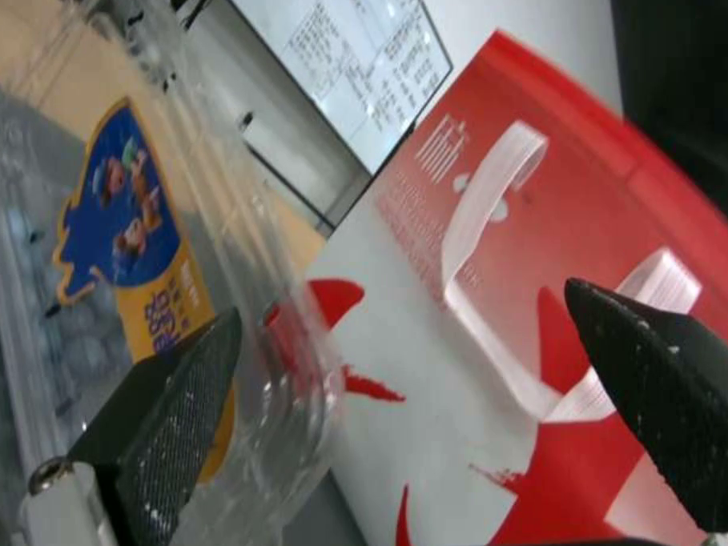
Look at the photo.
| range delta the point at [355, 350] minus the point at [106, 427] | 24.8 centimetres |
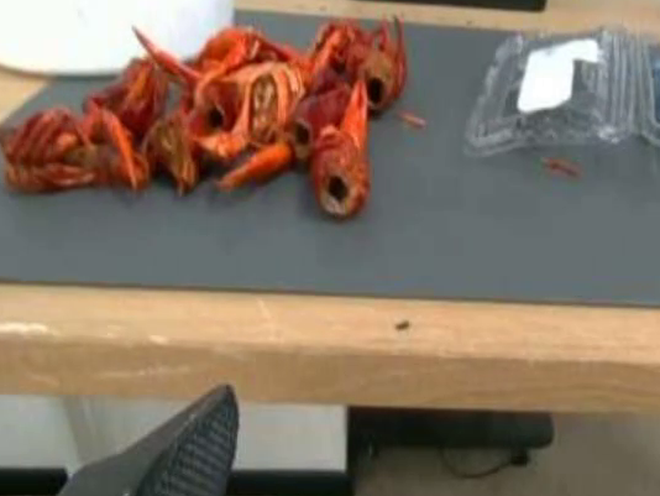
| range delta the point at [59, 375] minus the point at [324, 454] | -92.4 centimetres |
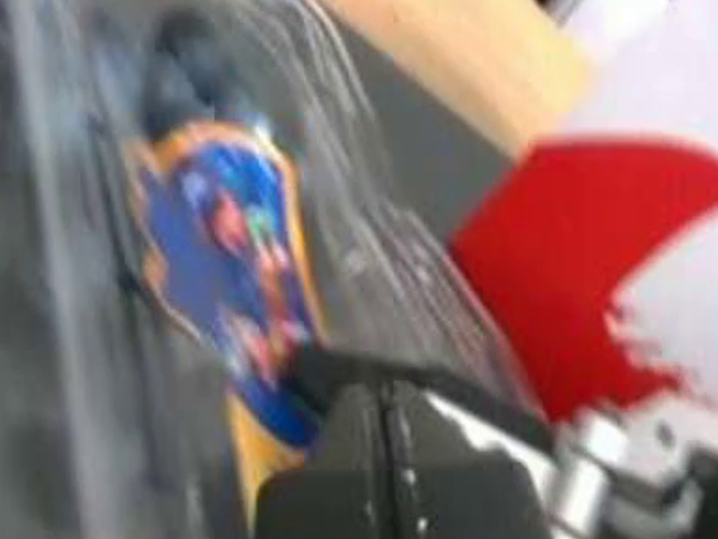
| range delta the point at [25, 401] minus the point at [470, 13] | -37.9 centimetres |
